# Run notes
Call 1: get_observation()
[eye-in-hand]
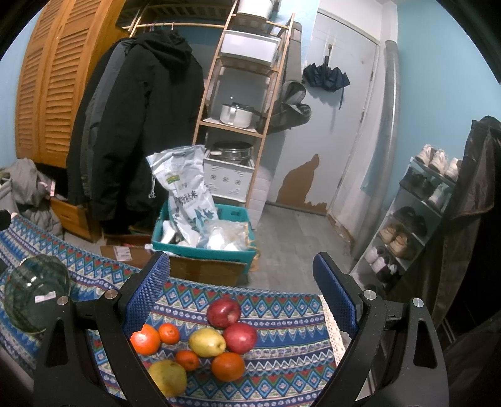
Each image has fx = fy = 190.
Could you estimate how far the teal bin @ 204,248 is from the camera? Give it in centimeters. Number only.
62.8
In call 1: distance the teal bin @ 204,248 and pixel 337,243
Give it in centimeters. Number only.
127.8
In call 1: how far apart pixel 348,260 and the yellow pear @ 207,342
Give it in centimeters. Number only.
137.1
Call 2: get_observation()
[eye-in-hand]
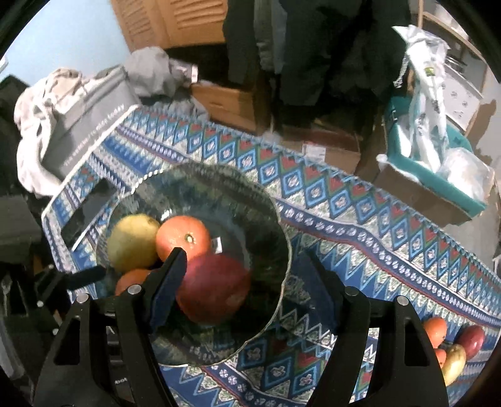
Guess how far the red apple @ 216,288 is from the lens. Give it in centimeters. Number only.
15.7
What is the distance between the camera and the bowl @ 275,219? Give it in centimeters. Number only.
19.1
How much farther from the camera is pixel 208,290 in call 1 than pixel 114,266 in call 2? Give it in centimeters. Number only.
23.3
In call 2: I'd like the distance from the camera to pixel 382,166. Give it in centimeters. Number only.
33.1
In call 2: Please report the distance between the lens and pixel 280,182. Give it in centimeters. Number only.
25.7
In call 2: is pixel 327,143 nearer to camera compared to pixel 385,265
no
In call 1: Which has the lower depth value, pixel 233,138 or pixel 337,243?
pixel 233,138
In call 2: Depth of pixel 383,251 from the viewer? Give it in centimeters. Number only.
18.1
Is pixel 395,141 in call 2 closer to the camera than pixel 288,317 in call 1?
yes
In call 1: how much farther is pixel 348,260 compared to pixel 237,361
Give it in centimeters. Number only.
103.6
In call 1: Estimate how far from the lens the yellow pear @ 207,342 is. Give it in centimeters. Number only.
27.2
